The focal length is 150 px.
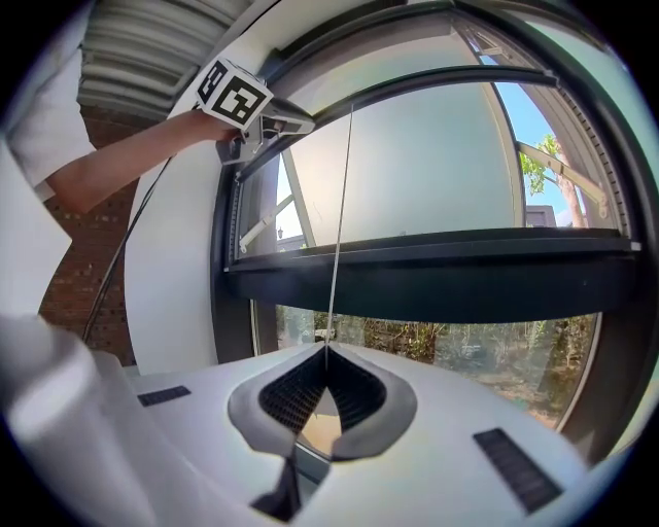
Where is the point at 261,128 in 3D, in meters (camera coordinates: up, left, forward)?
(0.203, 0.101, 0.175)

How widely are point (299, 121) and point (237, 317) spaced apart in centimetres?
54.1

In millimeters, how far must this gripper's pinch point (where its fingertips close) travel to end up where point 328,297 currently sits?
123

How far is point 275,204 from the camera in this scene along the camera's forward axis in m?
0.616

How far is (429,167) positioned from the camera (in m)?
0.387

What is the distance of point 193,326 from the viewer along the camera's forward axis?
36.4 centimetres

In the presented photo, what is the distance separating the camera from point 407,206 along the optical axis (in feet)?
1.534

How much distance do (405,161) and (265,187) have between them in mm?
515

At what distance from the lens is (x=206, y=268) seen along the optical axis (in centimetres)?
41.2

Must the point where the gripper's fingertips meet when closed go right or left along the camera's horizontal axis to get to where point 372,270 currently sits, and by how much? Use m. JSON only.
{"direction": "right", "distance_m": 0.061}

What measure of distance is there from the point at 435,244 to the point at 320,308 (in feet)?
0.589

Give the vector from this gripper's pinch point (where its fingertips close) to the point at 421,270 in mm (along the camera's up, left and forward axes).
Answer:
(47, -110, 52)

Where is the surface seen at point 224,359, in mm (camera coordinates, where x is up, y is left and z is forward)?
(-310, 340, 408)

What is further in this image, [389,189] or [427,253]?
[389,189]

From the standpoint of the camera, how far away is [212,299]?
40.7 cm

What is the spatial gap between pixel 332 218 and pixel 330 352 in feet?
1.909

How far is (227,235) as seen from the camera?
16.27 inches

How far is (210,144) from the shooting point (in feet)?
1.269

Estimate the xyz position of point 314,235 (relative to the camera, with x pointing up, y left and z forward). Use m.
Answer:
(0.135, 0.066, 0.695)

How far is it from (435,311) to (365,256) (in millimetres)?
104

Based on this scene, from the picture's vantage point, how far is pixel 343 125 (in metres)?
0.453

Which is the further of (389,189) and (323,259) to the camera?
(389,189)

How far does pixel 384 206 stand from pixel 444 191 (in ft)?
0.659

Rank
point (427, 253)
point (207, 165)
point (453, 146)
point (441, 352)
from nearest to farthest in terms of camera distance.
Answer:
1. point (427, 253)
2. point (453, 146)
3. point (207, 165)
4. point (441, 352)

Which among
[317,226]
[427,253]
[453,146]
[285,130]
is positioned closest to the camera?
[427,253]

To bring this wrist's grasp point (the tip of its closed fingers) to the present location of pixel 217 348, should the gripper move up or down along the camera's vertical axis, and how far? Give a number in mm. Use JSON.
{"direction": "down", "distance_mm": 211}

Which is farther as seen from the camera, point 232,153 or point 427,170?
point 427,170
